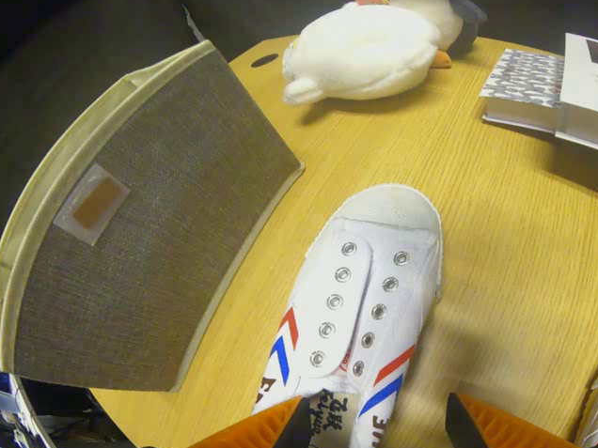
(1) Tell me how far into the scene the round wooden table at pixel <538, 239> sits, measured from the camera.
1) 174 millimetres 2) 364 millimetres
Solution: 1
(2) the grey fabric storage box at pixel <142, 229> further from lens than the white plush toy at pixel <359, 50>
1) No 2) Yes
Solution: 1
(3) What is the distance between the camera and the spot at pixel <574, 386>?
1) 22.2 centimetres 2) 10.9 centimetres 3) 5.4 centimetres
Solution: 2
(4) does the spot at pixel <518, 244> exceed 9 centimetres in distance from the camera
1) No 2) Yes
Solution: 2
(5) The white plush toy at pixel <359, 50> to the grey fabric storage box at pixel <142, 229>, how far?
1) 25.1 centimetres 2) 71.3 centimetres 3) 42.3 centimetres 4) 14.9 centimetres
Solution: 1
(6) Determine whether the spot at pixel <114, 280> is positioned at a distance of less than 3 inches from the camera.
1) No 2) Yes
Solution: 1
